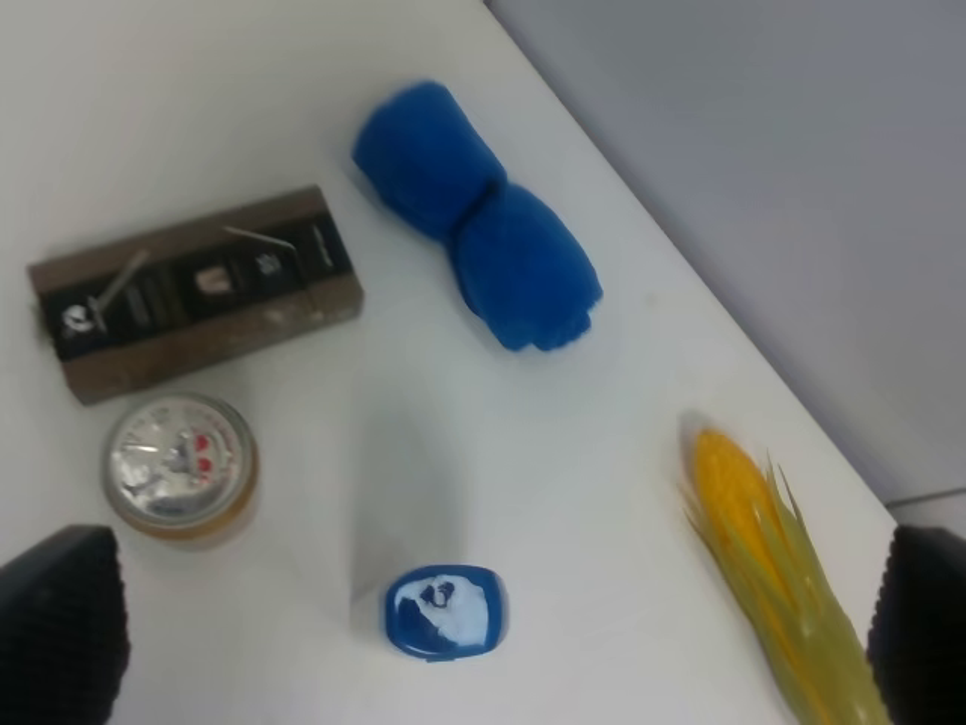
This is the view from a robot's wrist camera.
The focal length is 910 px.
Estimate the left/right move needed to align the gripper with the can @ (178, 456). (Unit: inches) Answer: left by 5.2 in
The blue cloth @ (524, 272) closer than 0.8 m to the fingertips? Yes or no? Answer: yes
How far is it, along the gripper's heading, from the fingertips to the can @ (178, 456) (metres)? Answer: 0.250 m
